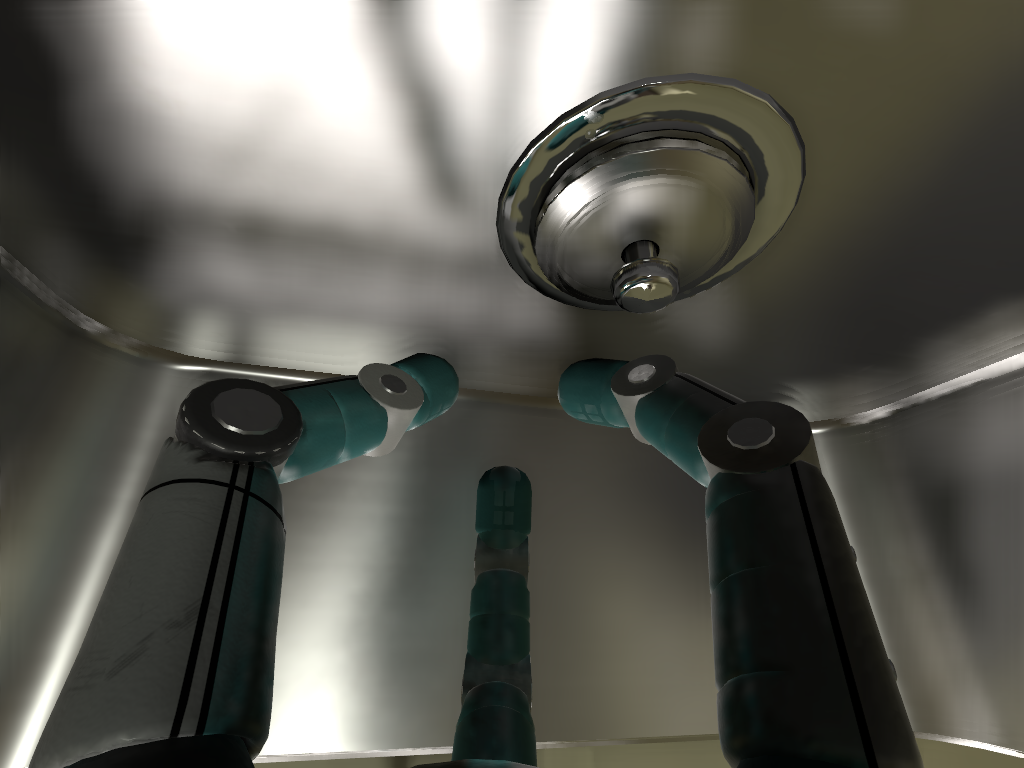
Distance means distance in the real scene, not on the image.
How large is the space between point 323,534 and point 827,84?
248mm

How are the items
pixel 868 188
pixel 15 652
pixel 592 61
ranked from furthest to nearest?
pixel 15 652 > pixel 868 188 > pixel 592 61

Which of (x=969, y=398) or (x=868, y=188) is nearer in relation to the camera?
(x=868, y=188)

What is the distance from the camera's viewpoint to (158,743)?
41 mm

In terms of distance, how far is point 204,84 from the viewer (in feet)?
0.343

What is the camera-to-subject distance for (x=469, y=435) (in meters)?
0.252

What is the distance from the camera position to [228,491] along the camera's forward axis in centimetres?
6.1

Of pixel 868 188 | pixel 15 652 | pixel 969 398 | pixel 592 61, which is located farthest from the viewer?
pixel 969 398

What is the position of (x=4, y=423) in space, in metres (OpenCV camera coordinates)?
(-0.199, 0.016, 0.173)

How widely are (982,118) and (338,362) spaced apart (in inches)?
9.63

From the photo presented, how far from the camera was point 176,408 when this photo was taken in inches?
8.73

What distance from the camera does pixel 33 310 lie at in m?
0.178

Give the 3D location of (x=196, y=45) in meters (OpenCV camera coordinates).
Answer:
(-0.069, -0.075, 0.097)

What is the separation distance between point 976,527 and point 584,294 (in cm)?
24.5

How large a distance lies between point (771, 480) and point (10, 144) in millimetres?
199

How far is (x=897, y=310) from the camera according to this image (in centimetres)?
18.0

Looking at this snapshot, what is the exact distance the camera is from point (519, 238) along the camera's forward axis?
0.146m

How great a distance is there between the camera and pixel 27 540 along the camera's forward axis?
0.589ft

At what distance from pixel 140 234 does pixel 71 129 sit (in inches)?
1.52

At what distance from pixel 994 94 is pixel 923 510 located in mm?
235

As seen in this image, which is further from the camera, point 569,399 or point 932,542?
point 932,542

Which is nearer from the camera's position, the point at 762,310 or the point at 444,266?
the point at 444,266

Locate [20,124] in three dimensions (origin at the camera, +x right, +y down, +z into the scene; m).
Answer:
(-0.127, -0.067, 0.114)
